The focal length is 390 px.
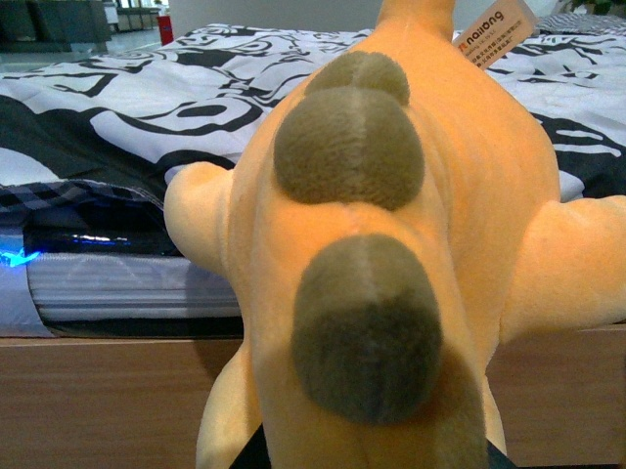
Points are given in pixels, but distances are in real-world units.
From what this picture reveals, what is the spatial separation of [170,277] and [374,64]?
0.207 m

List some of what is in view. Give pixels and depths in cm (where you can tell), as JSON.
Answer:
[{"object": "paper tag", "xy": [494, 23]}, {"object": "plush toy", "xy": [391, 245], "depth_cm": 5.7}]

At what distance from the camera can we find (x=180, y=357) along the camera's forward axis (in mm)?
272

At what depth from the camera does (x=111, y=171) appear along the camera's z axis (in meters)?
0.221

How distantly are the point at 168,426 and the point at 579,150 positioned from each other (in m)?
0.358

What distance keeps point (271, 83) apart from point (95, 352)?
30.4cm

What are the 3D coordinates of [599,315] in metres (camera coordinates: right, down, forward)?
(0.085, 0.023, 0.115)

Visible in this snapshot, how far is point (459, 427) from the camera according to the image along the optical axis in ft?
0.181

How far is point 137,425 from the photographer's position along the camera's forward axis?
0.301 meters

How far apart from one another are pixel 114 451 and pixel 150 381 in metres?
0.086

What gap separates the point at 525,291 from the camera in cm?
11.3

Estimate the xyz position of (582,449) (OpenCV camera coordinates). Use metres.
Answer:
(0.232, 0.182, 0.332)

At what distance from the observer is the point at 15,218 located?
23.2cm

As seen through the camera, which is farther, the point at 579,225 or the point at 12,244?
the point at 12,244

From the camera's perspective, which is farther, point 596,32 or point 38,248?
point 596,32

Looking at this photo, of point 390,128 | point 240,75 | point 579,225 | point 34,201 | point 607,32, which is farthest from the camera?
point 607,32

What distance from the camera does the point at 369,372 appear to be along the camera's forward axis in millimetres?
51

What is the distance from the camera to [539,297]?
11.2 centimetres
